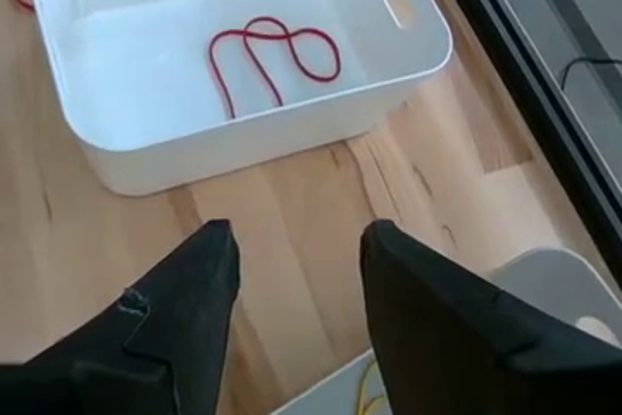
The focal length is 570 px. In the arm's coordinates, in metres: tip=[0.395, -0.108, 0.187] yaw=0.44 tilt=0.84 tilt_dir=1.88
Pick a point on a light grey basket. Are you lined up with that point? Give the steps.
Light grey basket: pixel (567, 291)
Spot straight below the gripper: (222, 366)
Error right in the picture ≈ 0.153 m
Error up in the picture ≈ 0.027 m
Picture right, in the arm's axes = (cos(yaw), sin(yaw)) = (cos(0.44), sin(0.44)) = (0.905, 0.426)
Picture up, in the arm's axes = (-sin(yaw), cos(yaw)) = (-0.426, 0.905)
Move = error right × picture right + error up × picture up = 0.153 × (0.905, 0.426) + 0.027 × (-0.426, 0.905) = (0.127, 0.090) m
New position = tip + move = (0.395, -0.108) + (0.127, 0.090) = (0.522, -0.018) m
Distance to move = √(0.127² + 0.090²) = 0.156 m
Lined up (within 0.02 m)? 0.156 ≥ 0.02, so no
